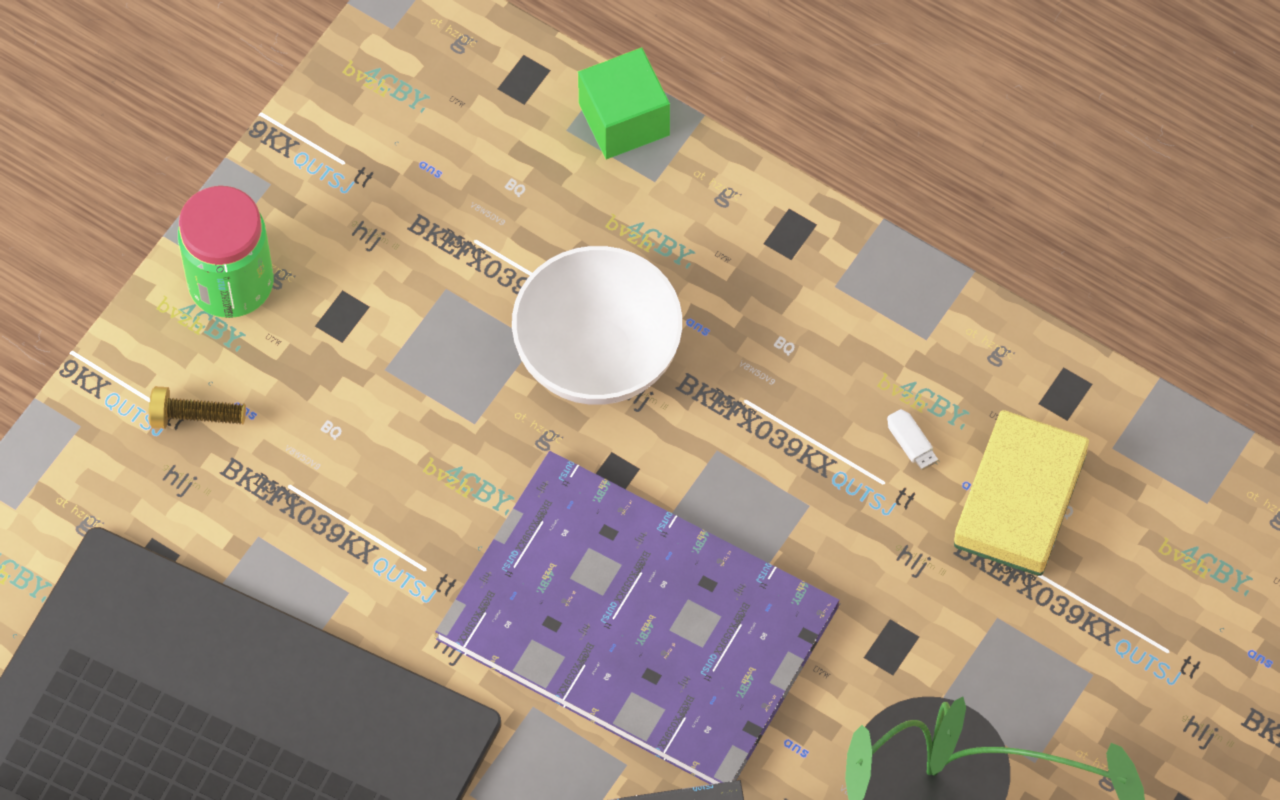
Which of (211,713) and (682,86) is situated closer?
(211,713)

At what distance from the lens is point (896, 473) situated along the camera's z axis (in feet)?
10.80

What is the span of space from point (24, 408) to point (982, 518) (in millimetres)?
1258

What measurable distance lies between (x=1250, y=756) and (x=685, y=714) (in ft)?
1.30

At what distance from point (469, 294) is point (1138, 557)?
525 mm

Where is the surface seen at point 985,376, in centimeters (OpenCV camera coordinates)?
(25.1, -1.7, 332.5)

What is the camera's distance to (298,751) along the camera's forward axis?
319.1cm

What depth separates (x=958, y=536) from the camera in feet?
10.65

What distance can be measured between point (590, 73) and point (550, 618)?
422mm

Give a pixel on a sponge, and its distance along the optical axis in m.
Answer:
[1021,493], 3.255 m

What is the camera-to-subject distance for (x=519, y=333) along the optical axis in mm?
3302

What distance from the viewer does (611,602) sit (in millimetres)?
3234

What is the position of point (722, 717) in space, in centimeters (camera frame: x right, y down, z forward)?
(5.8, 22.2, 319.7)

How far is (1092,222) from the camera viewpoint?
14.057 feet

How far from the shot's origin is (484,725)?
3.20 meters

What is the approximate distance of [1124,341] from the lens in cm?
423.2

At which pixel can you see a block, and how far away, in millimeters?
(624, 103), 3364 millimeters

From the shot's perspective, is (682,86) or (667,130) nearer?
(667,130)
